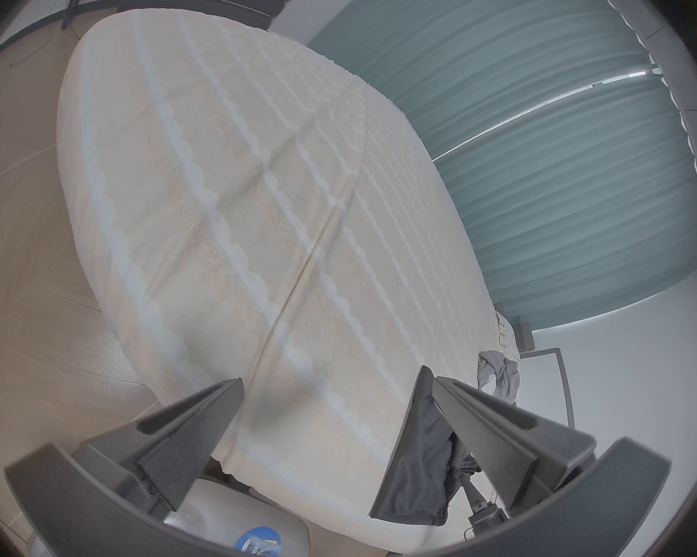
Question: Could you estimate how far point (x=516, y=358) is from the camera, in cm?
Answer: Maybe 117.7 cm.

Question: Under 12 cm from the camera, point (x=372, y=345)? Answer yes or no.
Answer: no

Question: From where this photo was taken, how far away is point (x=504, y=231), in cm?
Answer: It's about 136.1 cm away.

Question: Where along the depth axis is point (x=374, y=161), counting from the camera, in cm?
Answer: Around 40.3 cm.

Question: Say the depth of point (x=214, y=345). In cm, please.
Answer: 12.0 cm, roughly.

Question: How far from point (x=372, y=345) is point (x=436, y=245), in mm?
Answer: I'd say 415 mm.

